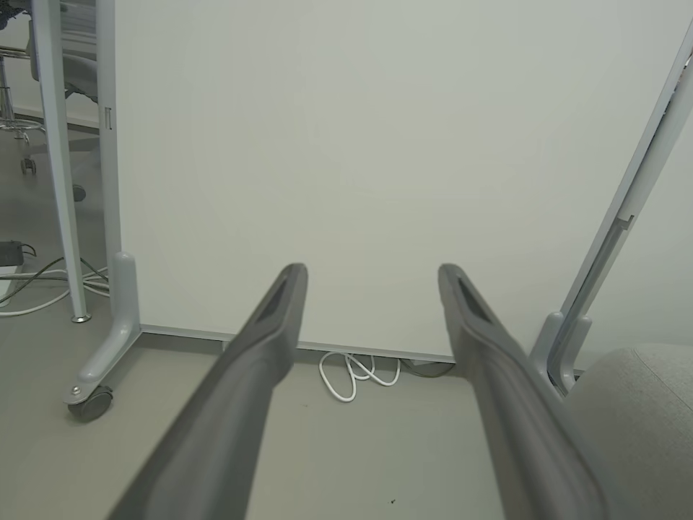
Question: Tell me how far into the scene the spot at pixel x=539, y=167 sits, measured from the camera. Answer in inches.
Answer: That's 25.4 inches.

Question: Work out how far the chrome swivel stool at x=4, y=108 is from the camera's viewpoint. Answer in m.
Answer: About 2.225 metres from the camera.

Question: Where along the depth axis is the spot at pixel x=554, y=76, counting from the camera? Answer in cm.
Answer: The depth is 57.5 centimetres.

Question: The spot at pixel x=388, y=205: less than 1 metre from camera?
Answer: Yes.

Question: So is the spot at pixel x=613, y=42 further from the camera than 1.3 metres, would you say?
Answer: No.

